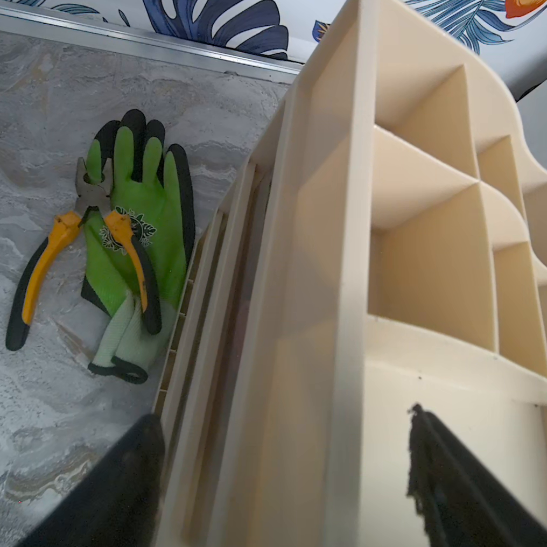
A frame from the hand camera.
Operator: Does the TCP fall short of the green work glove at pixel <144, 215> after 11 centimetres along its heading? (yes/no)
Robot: Yes
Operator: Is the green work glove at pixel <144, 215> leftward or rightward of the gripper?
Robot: Left
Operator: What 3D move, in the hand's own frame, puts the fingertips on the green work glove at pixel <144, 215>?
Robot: 13.6 centimetres to the left / 5.3 centimetres down / 24.7 centimetres forward
